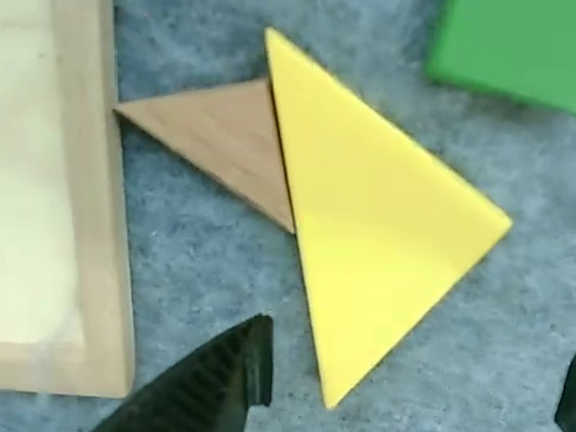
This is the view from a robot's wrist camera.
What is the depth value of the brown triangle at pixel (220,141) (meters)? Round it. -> Looks like 0.12 m.
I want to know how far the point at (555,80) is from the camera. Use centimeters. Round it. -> The point at (555,80) sits about 11 cm away.
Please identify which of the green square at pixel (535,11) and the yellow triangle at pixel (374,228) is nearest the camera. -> I'd say the green square.
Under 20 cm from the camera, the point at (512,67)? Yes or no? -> yes
